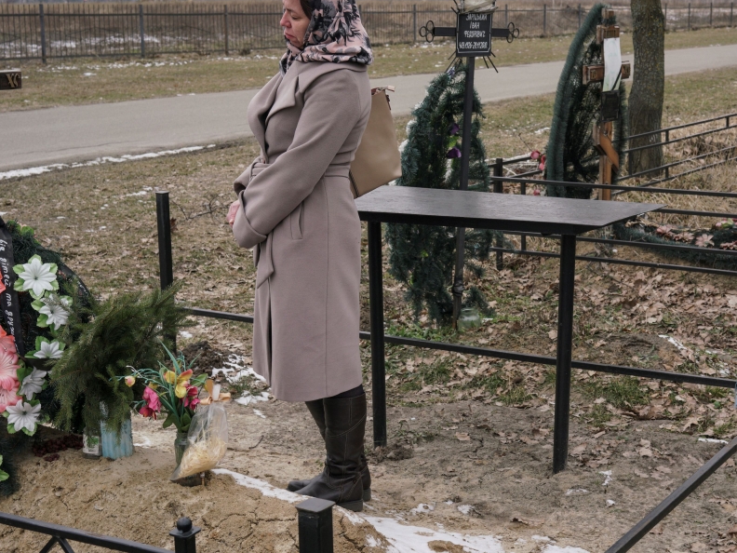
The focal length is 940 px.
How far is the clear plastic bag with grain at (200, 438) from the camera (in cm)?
321.5
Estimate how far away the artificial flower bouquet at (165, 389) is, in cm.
329.9
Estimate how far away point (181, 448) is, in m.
3.23
